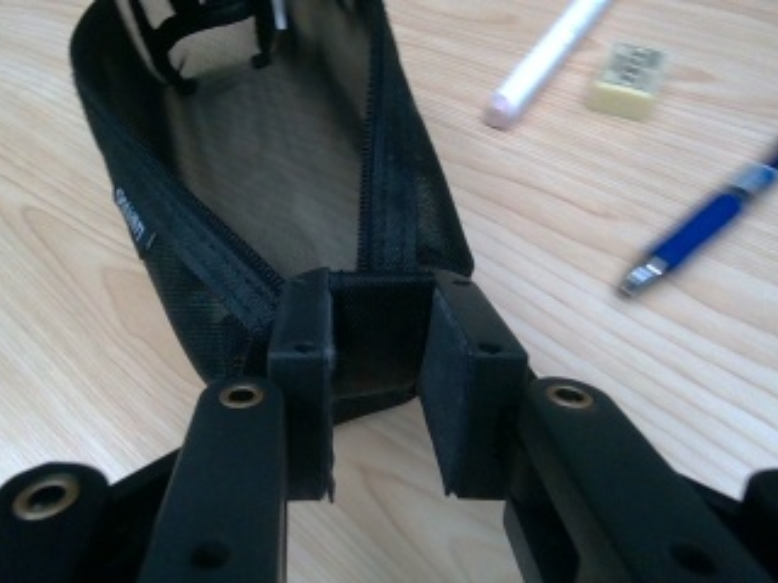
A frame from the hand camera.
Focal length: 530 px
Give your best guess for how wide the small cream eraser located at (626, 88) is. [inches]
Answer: About 0.9 inches
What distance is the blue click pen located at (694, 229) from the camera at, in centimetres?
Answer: About 17.6 centimetres
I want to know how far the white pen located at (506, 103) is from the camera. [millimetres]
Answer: About 217 millimetres
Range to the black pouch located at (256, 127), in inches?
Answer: About 9.4 inches
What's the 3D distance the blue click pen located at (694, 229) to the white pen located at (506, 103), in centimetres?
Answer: About 8.5 centimetres
